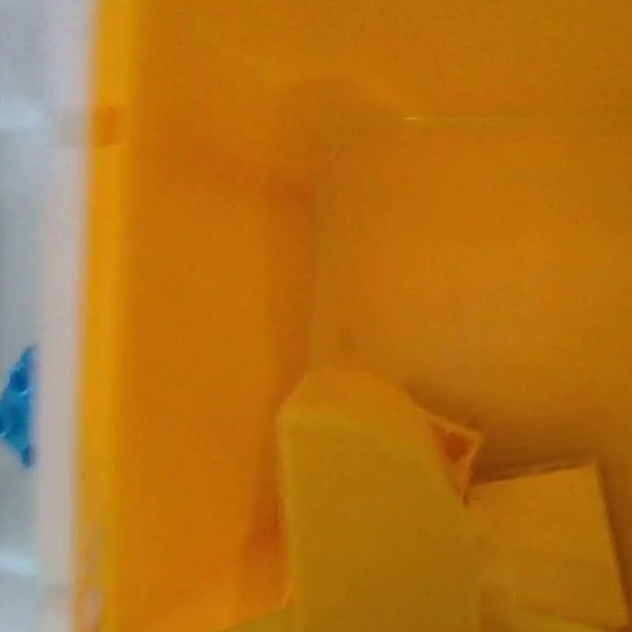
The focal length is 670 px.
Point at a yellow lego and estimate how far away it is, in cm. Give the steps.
Position in the image: (377, 559)
Endpoints: (294, 590), (479, 578)
Span in pixels = sqrt((479 - 294)^2 + (590 - 578)^2) = 185 px
Real span ≈ 1.8 cm
Depth = focal length * real span / span in pixels = 670 * 1.8 / 185 = 6.5 cm
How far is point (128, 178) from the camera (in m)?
0.115
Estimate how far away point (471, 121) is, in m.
0.169
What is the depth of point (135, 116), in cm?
11.5
